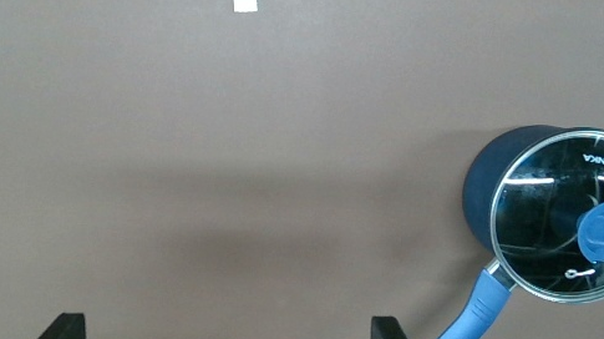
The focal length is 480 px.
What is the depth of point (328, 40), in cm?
52.6
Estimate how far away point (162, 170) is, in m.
0.547
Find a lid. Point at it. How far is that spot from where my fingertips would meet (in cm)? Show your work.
Where the fingertips would meet: pixel (230, 325), depth ≈ 16.4 cm
Lid: pixel (573, 206), depth ≈ 46.6 cm
Forward = object depth − fingertip depth = 46.6 − 16.4 = 30.2 cm
Right of the fingertips ≈ 31.5 cm
Down from the fingertips ≈ 0.0 cm
Distance = √(forward² + right² + down²) = √(30.2² + 31.5² + 0.0²) = 43.6 cm
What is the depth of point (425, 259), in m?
0.557
